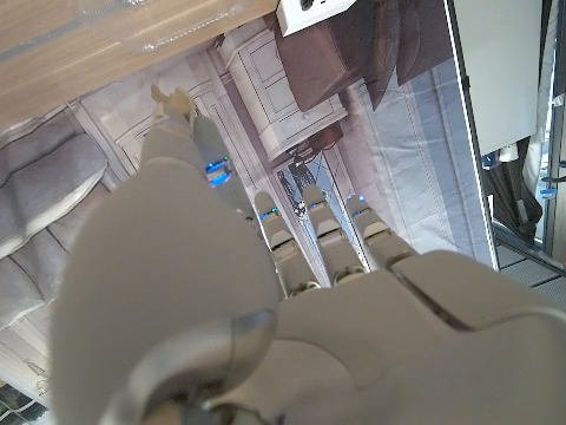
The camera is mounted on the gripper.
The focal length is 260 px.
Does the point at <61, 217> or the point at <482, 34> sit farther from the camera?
point at <482, 34>

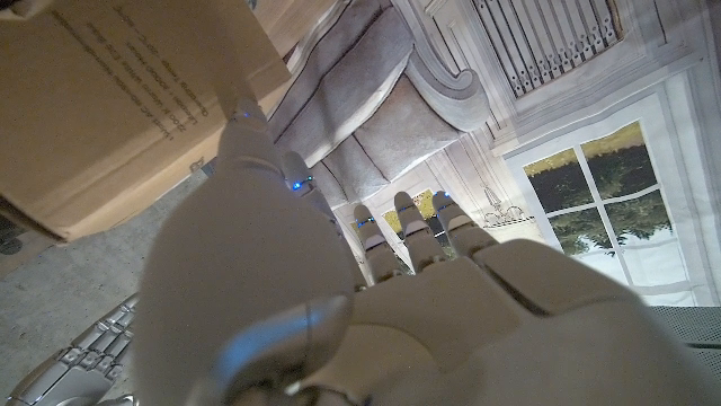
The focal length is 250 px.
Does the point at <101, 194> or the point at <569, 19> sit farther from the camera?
point at <569, 19>

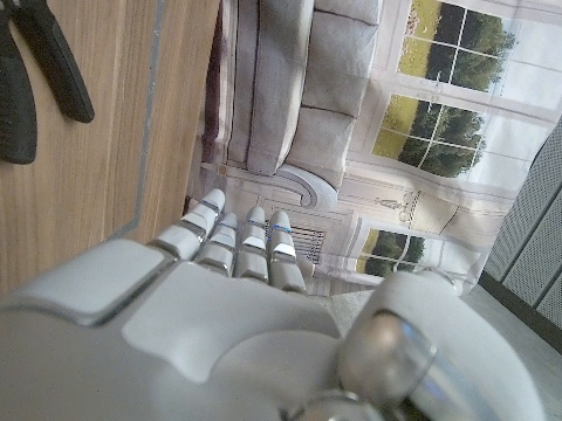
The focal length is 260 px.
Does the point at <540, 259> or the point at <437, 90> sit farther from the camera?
point at <540, 259>

